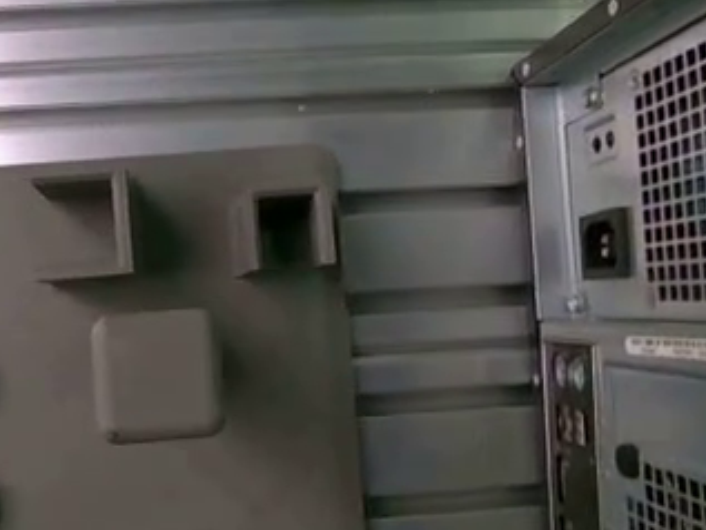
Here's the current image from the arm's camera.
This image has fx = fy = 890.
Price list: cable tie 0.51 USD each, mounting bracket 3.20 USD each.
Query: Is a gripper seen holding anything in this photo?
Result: No, no gripper can be seen holding anything.
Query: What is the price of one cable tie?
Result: One cable tie costs 0.51 USD.
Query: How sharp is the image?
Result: The image is a little soft and blurry, with fine details hard to make out.
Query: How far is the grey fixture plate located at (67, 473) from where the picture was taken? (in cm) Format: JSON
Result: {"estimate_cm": 31.8}
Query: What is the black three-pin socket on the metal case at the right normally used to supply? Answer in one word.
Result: Power
